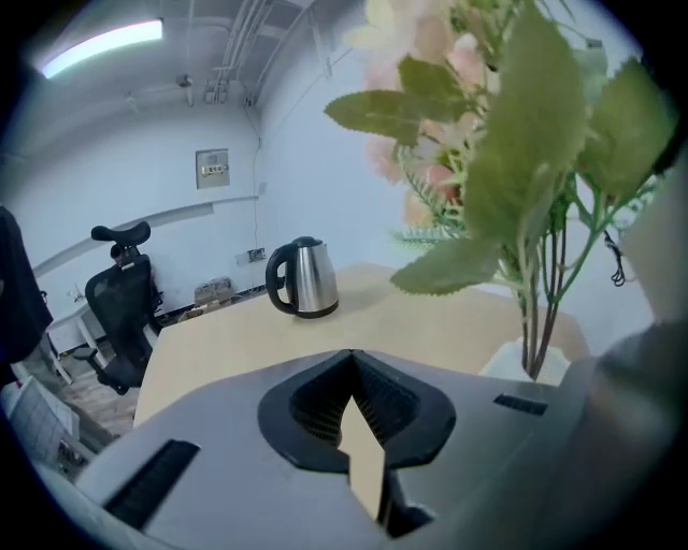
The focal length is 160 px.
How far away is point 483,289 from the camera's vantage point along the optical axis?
499 mm

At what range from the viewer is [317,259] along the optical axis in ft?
1.404

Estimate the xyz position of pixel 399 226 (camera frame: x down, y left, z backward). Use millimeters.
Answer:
(-226, -240, -709)

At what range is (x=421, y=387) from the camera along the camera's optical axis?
0.058 m

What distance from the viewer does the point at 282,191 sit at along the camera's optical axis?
1558 mm

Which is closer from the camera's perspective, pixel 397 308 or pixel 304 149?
pixel 397 308

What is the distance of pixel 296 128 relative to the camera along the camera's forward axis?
108.1 centimetres

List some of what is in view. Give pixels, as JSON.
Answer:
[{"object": "white vase", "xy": [517, 361]}]

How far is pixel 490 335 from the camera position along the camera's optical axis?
0.300 meters

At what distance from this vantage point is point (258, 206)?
2101 mm

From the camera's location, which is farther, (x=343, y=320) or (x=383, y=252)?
(x=383, y=252)

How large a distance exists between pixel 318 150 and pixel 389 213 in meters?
0.740

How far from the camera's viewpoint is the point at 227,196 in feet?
5.915

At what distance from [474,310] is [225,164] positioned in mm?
2886

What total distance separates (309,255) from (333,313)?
0.600 ft

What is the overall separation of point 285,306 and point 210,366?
0.234 meters

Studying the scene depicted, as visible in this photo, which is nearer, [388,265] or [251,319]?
[251,319]

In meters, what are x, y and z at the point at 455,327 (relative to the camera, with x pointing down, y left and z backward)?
(0.131, -0.271, -0.353)
